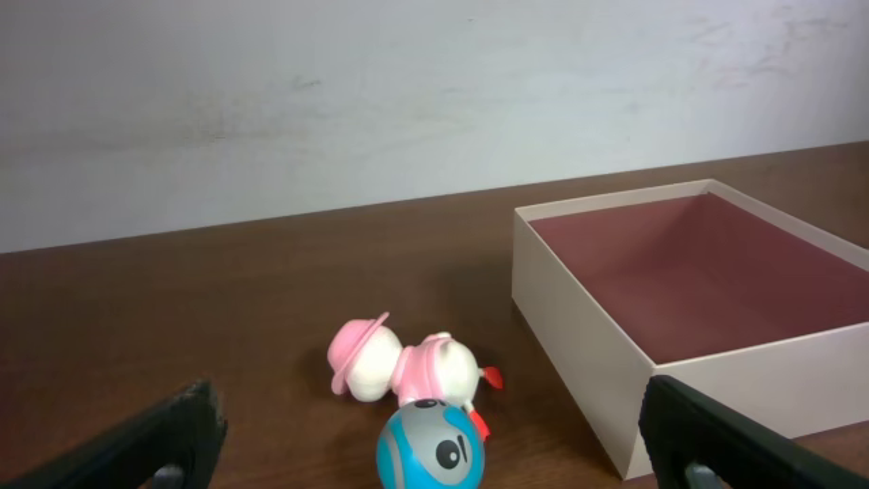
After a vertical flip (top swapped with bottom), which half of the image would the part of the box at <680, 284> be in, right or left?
right
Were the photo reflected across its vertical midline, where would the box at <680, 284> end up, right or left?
left
